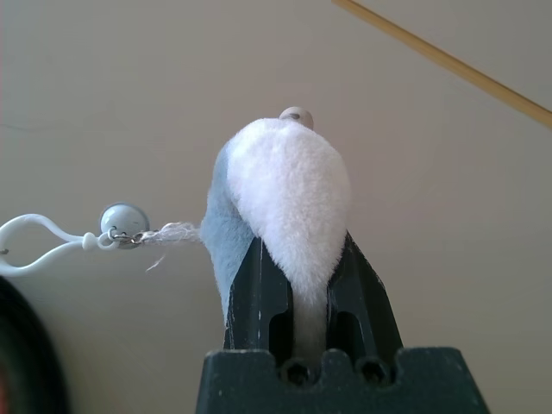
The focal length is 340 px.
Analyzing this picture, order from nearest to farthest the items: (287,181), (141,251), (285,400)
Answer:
1. (285,400)
2. (287,181)
3. (141,251)

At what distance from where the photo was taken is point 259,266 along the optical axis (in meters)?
0.090

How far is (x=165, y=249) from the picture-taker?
18.8 centimetres

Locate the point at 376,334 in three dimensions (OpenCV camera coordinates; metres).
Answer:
(0.024, 0.029, 0.076)

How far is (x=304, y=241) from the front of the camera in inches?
3.57

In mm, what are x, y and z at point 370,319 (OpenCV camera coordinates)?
(23, 26, 79)

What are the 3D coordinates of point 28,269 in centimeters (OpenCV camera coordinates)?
(-12.1, 3.1, 16.6)

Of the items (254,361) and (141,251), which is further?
(141,251)

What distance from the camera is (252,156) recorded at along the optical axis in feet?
0.372

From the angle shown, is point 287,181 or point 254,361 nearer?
point 254,361

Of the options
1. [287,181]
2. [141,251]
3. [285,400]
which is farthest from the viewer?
[141,251]

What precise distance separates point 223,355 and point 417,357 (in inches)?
1.41

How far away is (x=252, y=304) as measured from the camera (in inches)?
3.25

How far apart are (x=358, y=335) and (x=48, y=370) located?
0.142m

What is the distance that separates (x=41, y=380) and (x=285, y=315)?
12.8 cm

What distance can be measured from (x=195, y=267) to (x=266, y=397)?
137mm

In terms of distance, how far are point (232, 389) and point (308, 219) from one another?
50 millimetres

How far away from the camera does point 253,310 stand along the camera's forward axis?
8.1 centimetres

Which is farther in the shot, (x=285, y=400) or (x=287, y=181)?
(x=287, y=181)

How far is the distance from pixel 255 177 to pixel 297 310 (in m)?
0.045

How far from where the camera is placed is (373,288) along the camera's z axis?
0.283 ft

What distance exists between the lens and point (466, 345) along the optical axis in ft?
0.688

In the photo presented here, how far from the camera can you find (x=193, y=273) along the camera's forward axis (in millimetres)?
186
